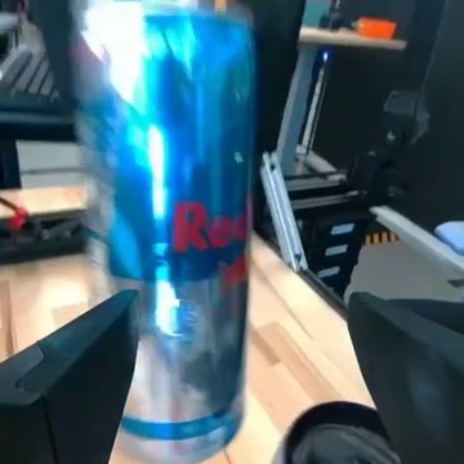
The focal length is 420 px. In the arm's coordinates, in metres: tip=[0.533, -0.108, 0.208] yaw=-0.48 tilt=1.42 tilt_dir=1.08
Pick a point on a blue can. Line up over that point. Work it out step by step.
Blue can: at (173, 244)
Spot straight below the gripper: (219, 454)
Gap right in the image ≈ -0.021 m
Gap up in the image ≈ 0.012 m
Image right, in the arm's axes = (cos(yaw), sin(yaw)) = (cos(-0.48), sin(-0.48)) = (0.887, -0.462)
Image up, in the arm's axes = (-sin(yaw), cos(yaw)) = (0.462, 0.887)
Move = gap right × image right + gap up × image up = -0.021 × (0.887, -0.462) + 0.012 × (0.462, 0.887) = (-0.013, 0.020) m
Target = tip + move = (0.533, -0.108) + (-0.013, 0.020) = (0.520, -0.088) m
Length of the move = √((-0.013)² + 0.020²) = 0.024 m
Lined up before moving (within 0.02 m)? 0.024 ≥ 0.02, so no
